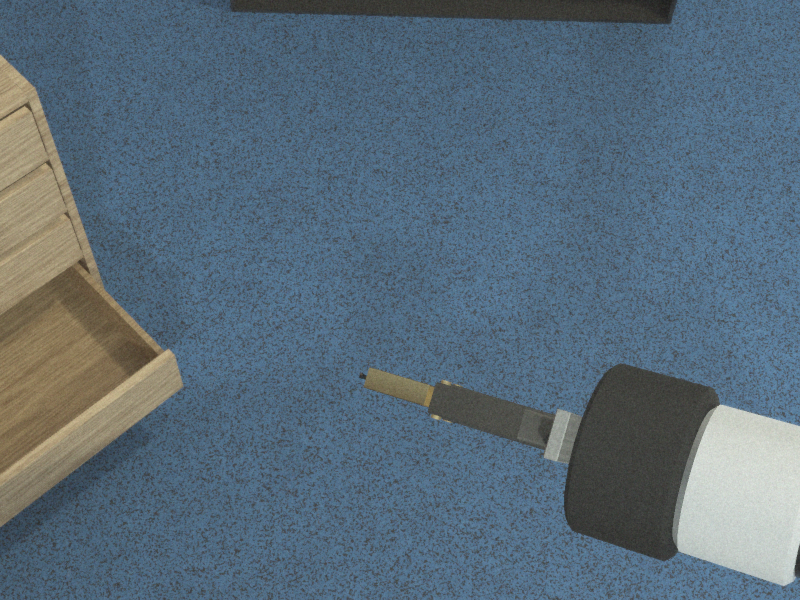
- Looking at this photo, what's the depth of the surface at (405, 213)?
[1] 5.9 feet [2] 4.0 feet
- 1
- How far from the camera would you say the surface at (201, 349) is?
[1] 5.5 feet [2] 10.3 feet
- 1
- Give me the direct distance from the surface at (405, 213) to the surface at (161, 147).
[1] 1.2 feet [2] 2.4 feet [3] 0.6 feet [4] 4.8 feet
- 1
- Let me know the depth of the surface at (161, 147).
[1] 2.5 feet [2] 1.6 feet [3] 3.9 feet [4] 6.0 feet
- 4
